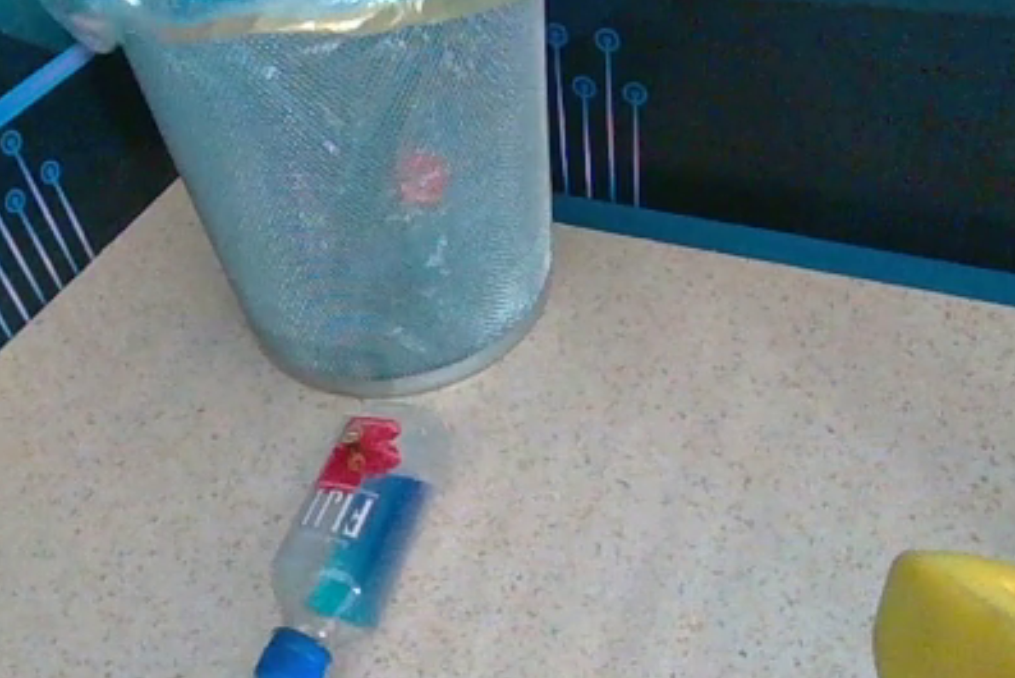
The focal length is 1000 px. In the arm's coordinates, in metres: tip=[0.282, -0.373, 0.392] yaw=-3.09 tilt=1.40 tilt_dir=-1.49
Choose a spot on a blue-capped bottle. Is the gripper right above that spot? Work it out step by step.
Blue-capped bottle: at (343, 551)
Spot straight below the gripper: below the picture
Gap right in the picture: about -0.084 m
Gap up in the picture: about 0.240 m
Picture right, in the arm's axes = (cos(yaw), sin(yaw)) = (cos(-3.09), sin(-3.09)) = (-0.999, -0.052)
Picture up, in the arm's axes = (-sin(yaw), cos(yaw)) = (0.052, -0.999)
Move = gap right * picture right + gap up * picture up = -0.084 * (-0.999, -0.052) + 0.240 * (0.052, -0.999) = (0.096, -0.235) m
Goal = tip + move = (0.282, -0.373) + (0.096, -0.235) = (0.378, -0.608) m
Length of the move = sqrt(0.096^2 + (-0.235)^2) = 0.254 m
Lined up (within 0.02 m)? 0.254 >= 0.02, so no
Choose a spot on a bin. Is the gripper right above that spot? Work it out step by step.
Bin: at (351, 190)
Spot straight below the gripper: below the picture
Gap right in the picture: about -0.067 m
Gap up in the picture: about 0.376 m
Picture right, in the arm's axes = (cos(yaw), sin(yaw)) = (cos(-3.09), sin(-3.09)) = (-0.999, -0.052)
Picture up, in the arm's axes = (-sin(yaw), cos(yaw)) = (0.052, -0.999)
Move = gap right * picture right + gap up * picture up = -0.067 * (-0.999, -0.052) + 0.376 * (0.052, -0.999) = (0.086, -0.372) m
Goal = tip + move = (0.282, -0.373) + (0.086, -0.372) = (0.368, -0.745) m
Length of the move = sqrt(0.086^2 + (-0.372)^2) = 0.382 m
Lined up (within 0.02 m)? 0.382 >= 0.02, so no
